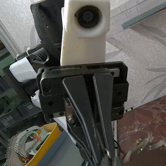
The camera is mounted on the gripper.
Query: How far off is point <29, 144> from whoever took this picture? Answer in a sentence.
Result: Point <29, 144> has a depth from the camera of 79 cm.
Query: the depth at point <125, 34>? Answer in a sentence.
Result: Seen from the camera, point <125, 34> lies at a depth of 63 cm.
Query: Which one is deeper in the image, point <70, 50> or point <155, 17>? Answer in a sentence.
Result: Of point <155, 17> and point <70, 50>, the more remote from the camera is point <155, 17>.
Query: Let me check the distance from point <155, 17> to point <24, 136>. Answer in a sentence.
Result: Measured point to point, point <155, 17> and point <24, 136> are 83 cm apart.
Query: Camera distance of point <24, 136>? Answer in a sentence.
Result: Measured from the camera, point <24, 136> is 82 cm away.
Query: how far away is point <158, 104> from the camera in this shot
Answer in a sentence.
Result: Point <158, 104> lies at roughly 58 cm from the camera.
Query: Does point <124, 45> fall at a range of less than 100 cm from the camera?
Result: yep
